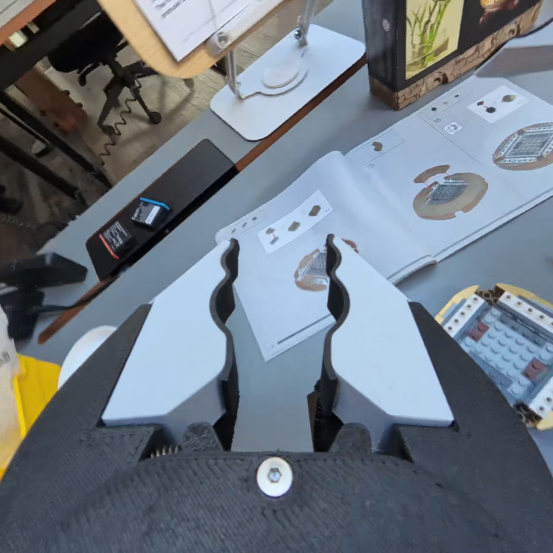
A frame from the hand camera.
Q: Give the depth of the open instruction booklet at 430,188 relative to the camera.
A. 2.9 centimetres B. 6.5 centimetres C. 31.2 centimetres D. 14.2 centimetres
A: C
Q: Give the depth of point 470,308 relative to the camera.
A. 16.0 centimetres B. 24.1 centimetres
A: B
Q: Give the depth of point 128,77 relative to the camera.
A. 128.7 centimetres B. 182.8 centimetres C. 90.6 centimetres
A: B
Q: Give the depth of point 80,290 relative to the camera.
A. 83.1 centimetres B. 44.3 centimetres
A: B
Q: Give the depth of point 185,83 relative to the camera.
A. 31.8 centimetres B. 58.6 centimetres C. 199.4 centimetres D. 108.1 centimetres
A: C
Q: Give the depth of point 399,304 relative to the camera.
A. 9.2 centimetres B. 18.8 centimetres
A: A
